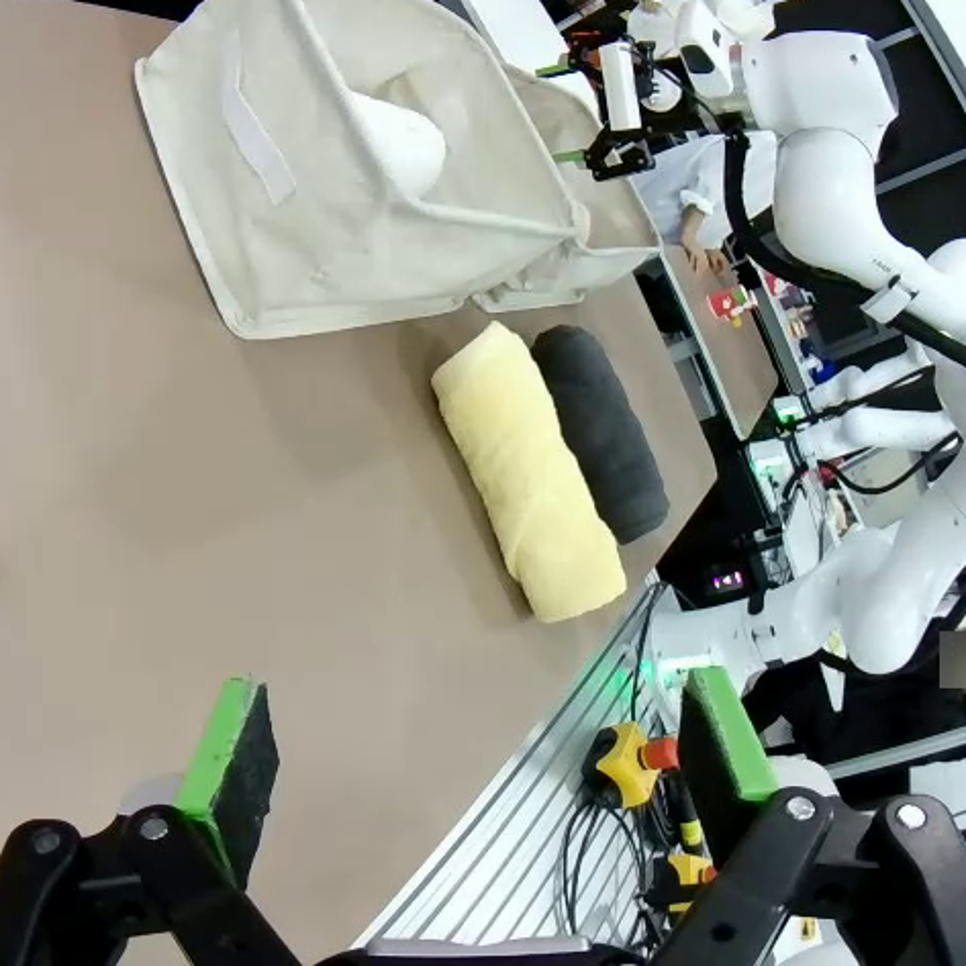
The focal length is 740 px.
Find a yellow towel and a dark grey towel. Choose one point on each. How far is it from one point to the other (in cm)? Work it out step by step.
Yellow towel: pixel (497, 405), depth: about 52.9 cm
Dark grey towel: pixel (605, 440), depth: about 66.2 cm
Offset in the image plane: about 10.5 cm
Depth offset = 66.2 - 52.9 = 13.3 cm
Straight-line distance = sqrt(offset in the image plane^2 + depth offset^2) = sqrt(10.5^2 + 13.3^2) = 16.9 cm
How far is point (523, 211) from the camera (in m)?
0.594
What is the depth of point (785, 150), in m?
0.565
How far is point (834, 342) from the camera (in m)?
3.961
